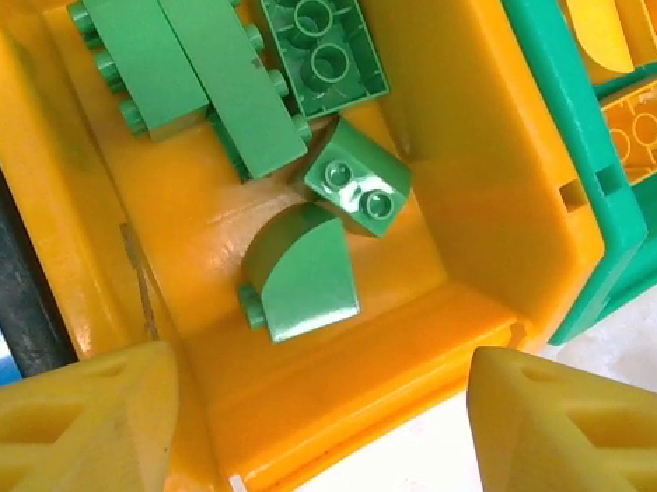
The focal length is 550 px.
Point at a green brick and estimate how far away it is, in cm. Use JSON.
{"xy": [119, 18], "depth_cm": 15.7}
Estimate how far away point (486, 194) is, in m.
0.16
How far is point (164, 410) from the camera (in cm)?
8.7
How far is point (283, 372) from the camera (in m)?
0.19
